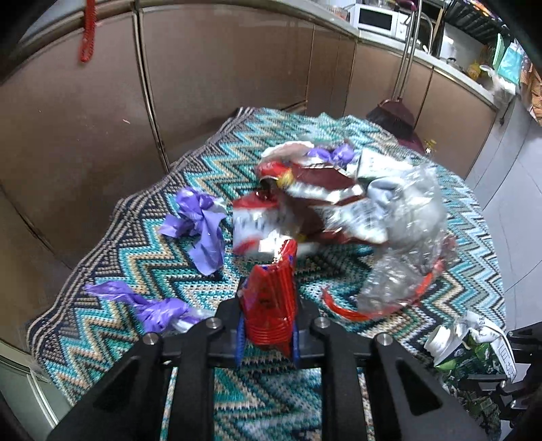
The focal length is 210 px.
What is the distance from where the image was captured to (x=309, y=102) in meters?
0.685

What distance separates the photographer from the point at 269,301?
0.248ft

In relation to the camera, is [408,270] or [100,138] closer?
[408,270]

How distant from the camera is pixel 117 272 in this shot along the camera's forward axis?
0.571 ft

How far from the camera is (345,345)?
0.063 m

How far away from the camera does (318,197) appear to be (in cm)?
17.0

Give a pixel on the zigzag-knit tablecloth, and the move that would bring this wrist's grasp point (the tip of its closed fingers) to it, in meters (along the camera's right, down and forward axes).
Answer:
[237, 149], offset (-0.049, -0.161, 0.185)

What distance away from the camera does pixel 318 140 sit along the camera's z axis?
342mm

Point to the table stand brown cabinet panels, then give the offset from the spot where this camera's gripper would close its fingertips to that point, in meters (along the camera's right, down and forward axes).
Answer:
[220,68], offset (-0.092, -0.346, 0.179)

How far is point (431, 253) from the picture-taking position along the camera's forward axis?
172 mm

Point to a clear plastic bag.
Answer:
(407,224)

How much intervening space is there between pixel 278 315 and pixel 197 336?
3.3 centimetres

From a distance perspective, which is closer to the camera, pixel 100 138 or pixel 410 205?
pixel 410 205

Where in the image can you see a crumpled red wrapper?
[271, 305]

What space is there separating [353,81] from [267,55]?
34.17 inches

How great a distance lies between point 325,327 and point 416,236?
0.551 feet

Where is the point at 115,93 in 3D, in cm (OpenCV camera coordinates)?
(-21.4, -18.9, 18.3)

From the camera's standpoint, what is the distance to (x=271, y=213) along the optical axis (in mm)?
174

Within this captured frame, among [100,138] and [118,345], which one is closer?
[118,345]

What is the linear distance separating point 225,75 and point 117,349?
46.5 cm

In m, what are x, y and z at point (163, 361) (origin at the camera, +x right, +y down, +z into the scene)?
(-0.040, 0.051, 0.061)
